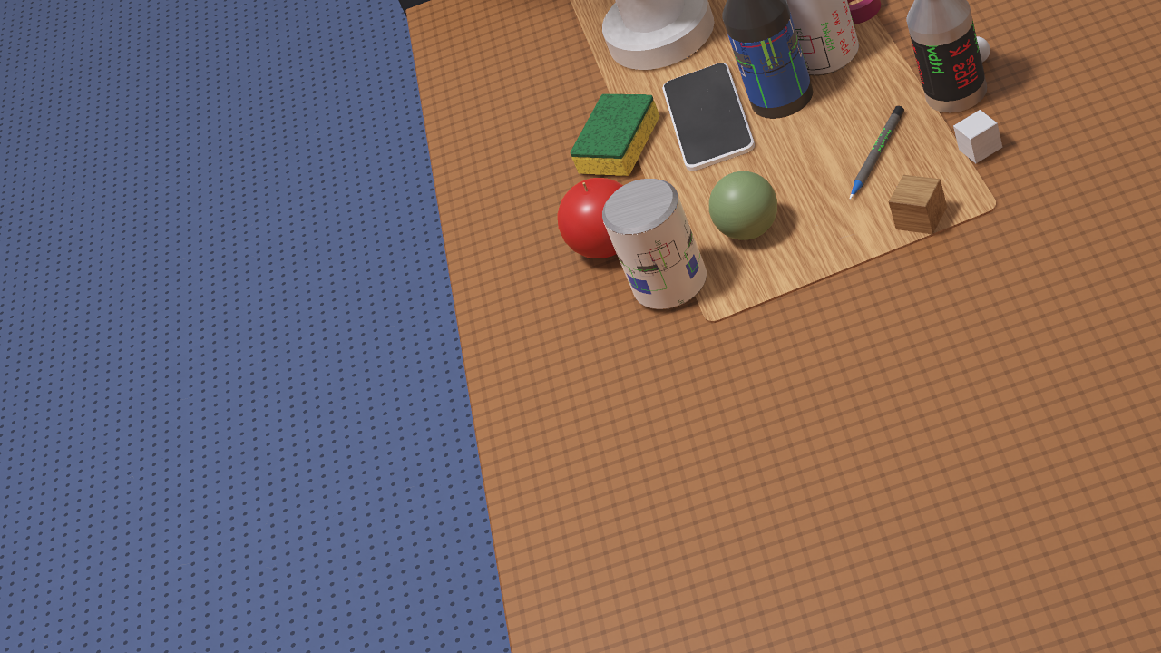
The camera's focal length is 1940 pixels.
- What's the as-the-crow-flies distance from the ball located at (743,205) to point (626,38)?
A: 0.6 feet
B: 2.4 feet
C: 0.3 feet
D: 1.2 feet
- D
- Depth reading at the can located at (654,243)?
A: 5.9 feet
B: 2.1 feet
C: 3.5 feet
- A
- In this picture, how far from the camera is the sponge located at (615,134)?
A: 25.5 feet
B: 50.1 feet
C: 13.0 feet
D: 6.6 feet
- D
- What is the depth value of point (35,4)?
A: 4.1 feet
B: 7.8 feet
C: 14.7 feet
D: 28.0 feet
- C
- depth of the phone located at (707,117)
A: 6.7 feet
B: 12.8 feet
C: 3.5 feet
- A
